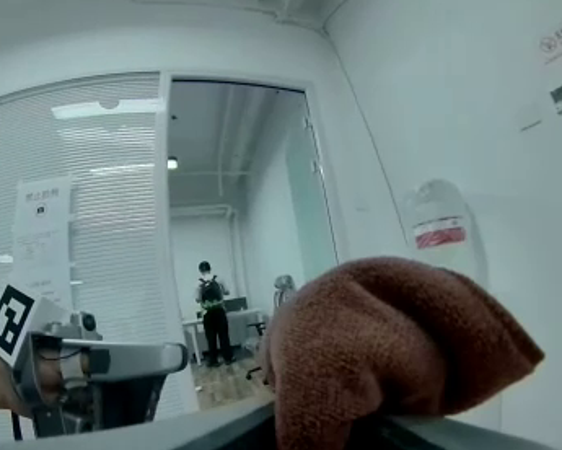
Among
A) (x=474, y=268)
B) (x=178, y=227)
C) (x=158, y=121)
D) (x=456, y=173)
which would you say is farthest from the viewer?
(x=178, y=227)

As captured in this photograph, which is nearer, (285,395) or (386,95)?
(285,395)

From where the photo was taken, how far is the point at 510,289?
26.54 inches

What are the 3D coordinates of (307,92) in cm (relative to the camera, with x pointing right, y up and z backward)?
(16.0, 92.1, -164.6)

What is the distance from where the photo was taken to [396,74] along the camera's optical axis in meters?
1.21

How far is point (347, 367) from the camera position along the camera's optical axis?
6.5 cm

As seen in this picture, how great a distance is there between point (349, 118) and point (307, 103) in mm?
301

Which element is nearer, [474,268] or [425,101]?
[474,268]

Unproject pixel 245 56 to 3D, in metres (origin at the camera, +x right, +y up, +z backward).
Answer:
(-0.264, 1.159, -1.593)

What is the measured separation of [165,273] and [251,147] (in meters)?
3.38

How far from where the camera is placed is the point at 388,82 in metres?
1.27

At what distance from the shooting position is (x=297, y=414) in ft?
0.20

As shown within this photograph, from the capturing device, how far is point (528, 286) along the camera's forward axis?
0.61m

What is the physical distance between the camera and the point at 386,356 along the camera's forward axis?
2.50 inches

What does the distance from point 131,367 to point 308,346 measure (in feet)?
0.56

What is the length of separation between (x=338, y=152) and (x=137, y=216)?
3.901 ft

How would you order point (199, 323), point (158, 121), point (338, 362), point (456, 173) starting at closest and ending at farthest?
point (338, 362), point (456, 173), point (158, 121), point (199, 323)

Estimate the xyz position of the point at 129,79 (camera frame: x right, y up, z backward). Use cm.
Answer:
(-89.5, 87.9, -130.5)

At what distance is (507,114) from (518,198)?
1.051 feet

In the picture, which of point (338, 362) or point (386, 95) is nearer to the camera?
point (338, 362)

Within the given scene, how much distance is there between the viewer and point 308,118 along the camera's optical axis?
1626 mm

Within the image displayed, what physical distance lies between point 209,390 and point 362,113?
3.11m

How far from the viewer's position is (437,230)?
79.1 cm
